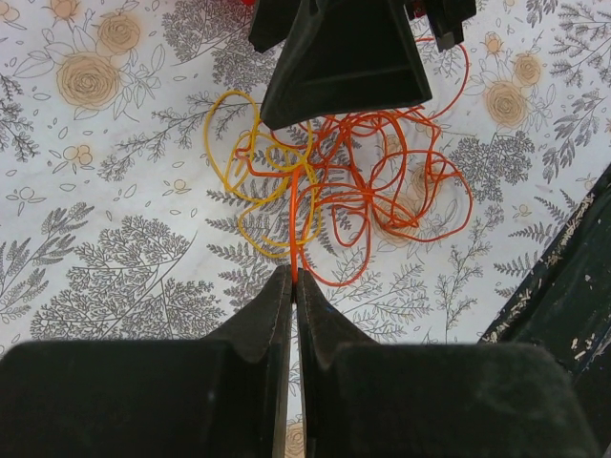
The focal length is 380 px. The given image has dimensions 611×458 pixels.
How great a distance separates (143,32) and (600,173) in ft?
1.298

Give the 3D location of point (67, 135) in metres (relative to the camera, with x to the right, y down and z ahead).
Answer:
(-0.152, -0.064, 0.245)

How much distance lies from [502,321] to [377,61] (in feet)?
0.799

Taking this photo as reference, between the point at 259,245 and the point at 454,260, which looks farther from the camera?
the point at 454,260

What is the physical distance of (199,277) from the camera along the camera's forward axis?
0.252 metres

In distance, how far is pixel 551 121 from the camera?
325 mm

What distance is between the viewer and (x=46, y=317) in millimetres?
231

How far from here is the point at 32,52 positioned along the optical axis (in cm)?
24.6

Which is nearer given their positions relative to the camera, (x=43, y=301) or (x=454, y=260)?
(x=43, y=301)

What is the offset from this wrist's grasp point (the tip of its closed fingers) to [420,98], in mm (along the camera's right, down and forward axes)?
(53, -75, 8)

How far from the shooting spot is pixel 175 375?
0.106 ft

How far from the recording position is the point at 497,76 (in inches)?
12.54

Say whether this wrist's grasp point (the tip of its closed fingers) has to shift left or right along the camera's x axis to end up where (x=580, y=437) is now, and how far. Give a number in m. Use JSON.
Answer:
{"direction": "right", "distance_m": 0.024}

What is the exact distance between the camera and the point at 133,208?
248mm

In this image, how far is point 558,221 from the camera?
316mm

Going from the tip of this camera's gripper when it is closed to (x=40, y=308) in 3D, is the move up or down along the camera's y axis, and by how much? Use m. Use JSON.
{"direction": "down", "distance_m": 0.030}

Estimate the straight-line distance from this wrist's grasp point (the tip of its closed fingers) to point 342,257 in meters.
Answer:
0.129

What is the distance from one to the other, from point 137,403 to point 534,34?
421mm

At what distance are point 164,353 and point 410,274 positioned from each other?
0.269 meters

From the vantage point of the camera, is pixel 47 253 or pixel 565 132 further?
pixel 565 132

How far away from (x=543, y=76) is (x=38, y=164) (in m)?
0.407

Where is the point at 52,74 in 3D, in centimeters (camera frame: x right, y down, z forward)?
(-16.3, -10.5, 24.7)

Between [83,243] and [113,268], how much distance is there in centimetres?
2.5

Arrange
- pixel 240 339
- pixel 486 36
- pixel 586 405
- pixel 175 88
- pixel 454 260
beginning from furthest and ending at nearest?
pixel 486 36, pixel 454 260, pixel 175 88, pixel 240 339, pixel 586 405

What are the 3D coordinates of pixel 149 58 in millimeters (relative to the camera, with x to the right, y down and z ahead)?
(-104, -122, 261)

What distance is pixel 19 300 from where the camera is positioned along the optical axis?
22.9cm

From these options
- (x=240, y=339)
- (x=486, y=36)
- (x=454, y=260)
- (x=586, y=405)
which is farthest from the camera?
(x=486, y=36)
